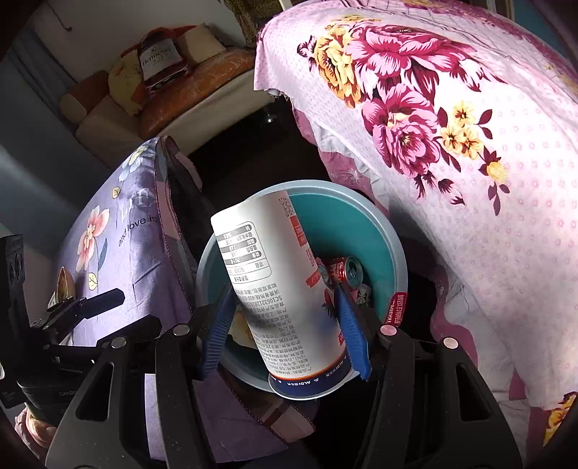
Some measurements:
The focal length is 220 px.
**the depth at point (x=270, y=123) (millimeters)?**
approx. 1117 mm

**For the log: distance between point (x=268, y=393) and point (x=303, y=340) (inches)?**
approx. 7.1 in

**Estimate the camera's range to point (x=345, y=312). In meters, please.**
approx. 0.098 m

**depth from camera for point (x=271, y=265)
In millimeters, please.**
approx. 95 mm

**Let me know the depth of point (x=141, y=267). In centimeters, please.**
approx. 22.6 cm

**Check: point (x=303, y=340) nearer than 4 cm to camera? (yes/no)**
no

